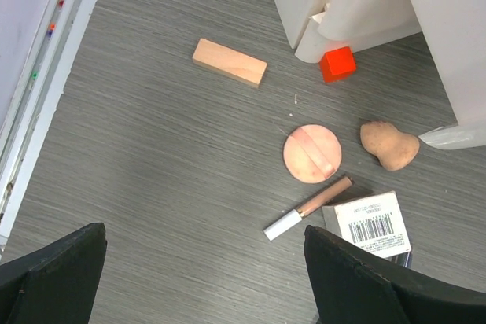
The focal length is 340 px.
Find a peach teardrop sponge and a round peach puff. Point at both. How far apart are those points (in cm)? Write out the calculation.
Peach teardrop sponge: pixel (390, 145), depth ≈ 32.0 cm
Round peach puff: pixel (311, 152), depth ≈ 34.4 cm
Difference in the image plane ≈ 6.8 cm
Depth difference = 34.4 - 32.0 = 2.4 cm
Total distance = sqrt(difference in the image plane^2 + depth difference^2) = sqrt(6.8^2 + 2.4^2) = 7.2 cm
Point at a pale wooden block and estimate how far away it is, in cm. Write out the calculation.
Location: (230, 61)
Opposite edges: (195, 48), (263, 75)
Apparent size = sqrt((263 - 195)^2 + (75 - 48)^2) = 73 px
Real size ≈ 7.6 cm
Distance from the camera = focal length * real size / apparent size = 340 * 7.6 / 73 = 35.4 cm
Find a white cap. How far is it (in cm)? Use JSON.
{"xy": [283, 225], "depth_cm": 34.4}
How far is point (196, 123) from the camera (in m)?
0.36
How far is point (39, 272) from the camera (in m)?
0.09
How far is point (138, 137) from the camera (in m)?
0.37
